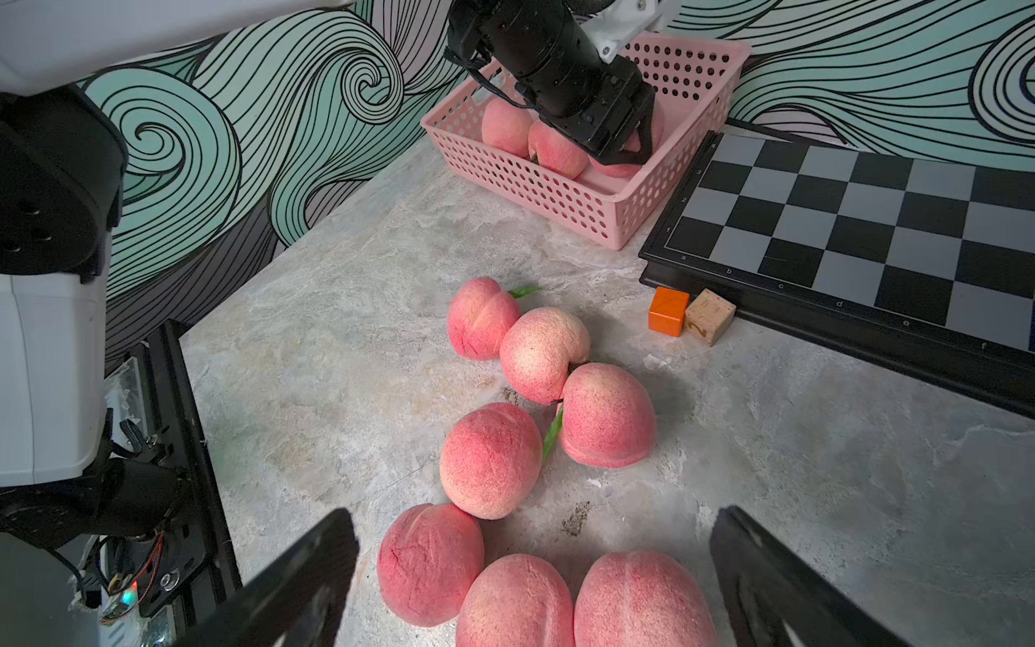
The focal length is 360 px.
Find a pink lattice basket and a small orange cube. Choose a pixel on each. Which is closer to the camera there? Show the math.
Pink lattice basket: at (691, 68), depth ≈ 44.5 cm
Small orange cube: at (670, 302), depth ≈ 32.6 cm
Compare the depths: 32.6 < 44.5
Answer: small orange cube
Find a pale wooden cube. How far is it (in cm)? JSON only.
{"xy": [709, 313], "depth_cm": 31.1}
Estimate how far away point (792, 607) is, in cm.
7.0
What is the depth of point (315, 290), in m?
0.52
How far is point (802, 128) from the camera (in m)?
0.44
